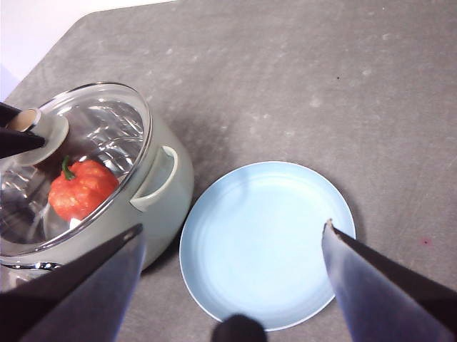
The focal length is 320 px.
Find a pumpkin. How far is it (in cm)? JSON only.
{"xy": [82, 188], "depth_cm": 37.8}
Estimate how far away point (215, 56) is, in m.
0.625
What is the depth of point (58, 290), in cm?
7.8
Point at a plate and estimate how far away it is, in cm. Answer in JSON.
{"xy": [264, 214], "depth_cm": 39.8}
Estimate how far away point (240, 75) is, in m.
0.568
